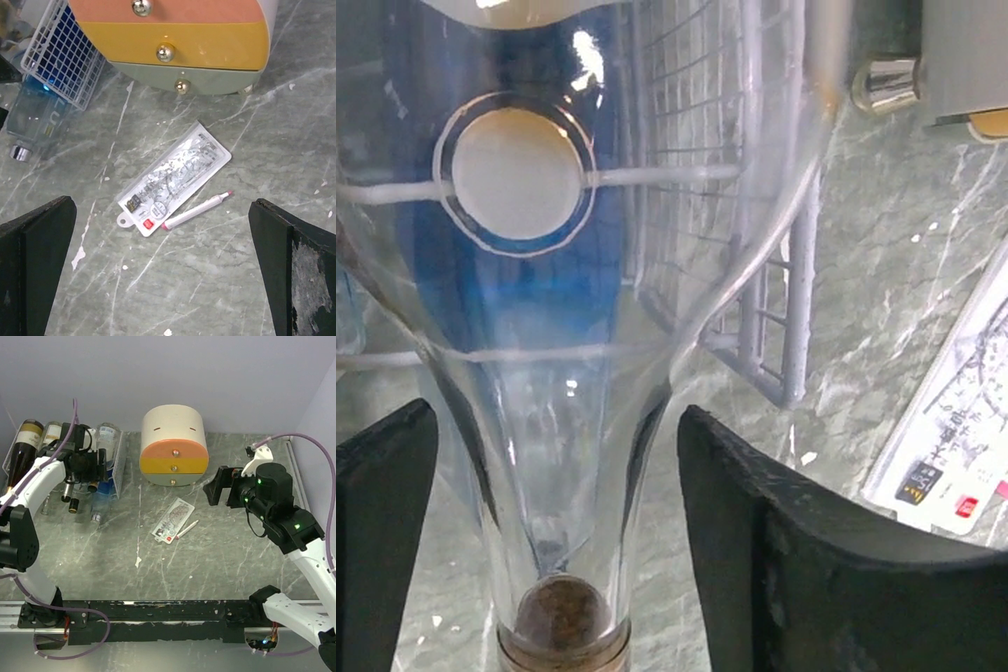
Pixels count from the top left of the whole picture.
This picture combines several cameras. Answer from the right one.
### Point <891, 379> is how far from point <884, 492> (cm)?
6.4 cm

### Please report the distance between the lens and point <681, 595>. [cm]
32.6 cm

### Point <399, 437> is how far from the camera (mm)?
112 mm

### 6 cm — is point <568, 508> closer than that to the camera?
no

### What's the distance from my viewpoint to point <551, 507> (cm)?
11.6 cm

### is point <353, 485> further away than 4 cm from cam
yes

